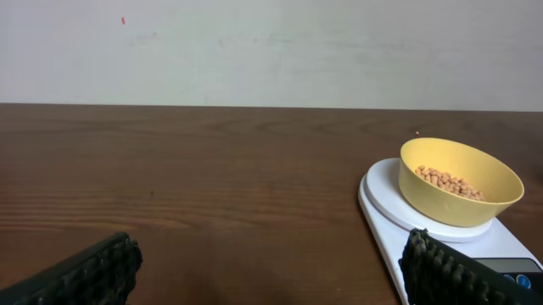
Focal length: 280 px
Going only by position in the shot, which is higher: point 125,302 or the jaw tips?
The jaw tips are higher in the shot.
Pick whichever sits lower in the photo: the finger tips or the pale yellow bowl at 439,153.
The finger tips are lower in the photo.
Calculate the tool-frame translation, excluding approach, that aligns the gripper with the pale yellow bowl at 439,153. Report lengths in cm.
Shift 21.1 centimeters right and 8.2 centimeters down.
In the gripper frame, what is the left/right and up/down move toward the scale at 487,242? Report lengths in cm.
It's 22.5 centimeters right and 13.9 centimeters down in the gripper's frame.
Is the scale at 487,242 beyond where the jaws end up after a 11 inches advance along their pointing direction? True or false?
False
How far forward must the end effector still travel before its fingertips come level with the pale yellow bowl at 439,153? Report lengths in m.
Around 0.242 meters forward.
